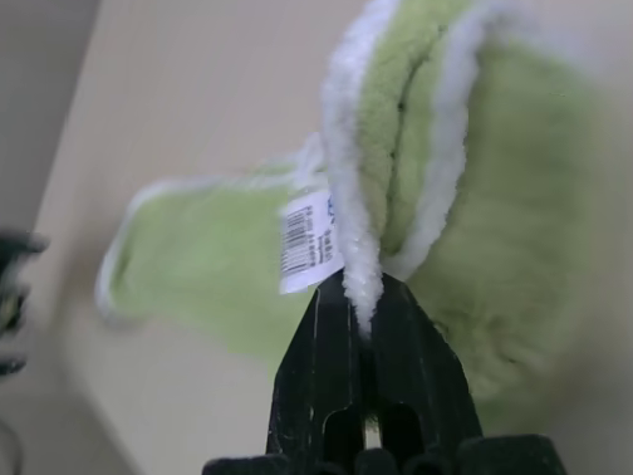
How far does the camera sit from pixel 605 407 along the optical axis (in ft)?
0.528

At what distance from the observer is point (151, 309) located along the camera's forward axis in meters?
0.357

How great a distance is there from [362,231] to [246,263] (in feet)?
0.579

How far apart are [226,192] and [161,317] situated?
0.103 m

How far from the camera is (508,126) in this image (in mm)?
169

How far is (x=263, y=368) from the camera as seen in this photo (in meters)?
0.266

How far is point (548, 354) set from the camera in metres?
0.173

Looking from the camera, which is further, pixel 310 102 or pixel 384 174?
pixel 310 102

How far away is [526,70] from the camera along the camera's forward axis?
0.168 m

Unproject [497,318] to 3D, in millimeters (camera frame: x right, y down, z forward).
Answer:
(65, 29, 179)

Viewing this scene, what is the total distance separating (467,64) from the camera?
0.470 feet

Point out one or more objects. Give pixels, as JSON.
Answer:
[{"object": "white tag", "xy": [310, 244]}]

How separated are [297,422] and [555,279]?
0.431 ft

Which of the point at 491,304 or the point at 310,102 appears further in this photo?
the point at 310,102

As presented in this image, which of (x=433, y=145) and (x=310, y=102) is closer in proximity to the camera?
(x=433, y=145)

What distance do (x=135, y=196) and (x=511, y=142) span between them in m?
0.340

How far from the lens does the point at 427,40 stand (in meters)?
0.147

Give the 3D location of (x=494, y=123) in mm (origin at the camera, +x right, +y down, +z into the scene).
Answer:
(59, -38, 168)
